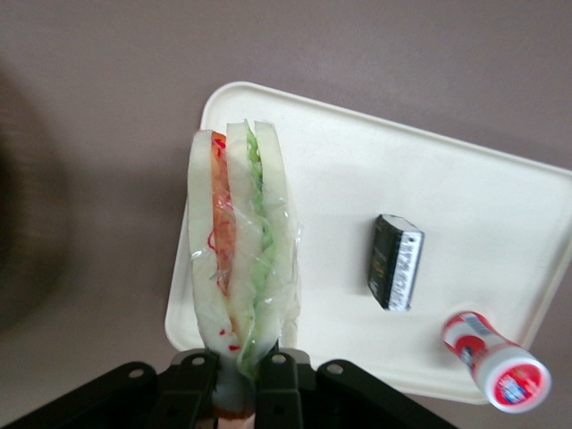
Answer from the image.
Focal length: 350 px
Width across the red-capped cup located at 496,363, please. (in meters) Best guess: 0.053 m.
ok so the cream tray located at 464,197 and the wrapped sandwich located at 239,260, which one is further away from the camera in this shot the cream tray
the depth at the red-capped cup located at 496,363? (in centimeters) The depth is 31.8 cm.
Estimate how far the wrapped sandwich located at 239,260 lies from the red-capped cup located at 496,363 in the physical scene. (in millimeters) I get 300 mm.
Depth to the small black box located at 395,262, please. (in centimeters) Looks like 30.2 cm.
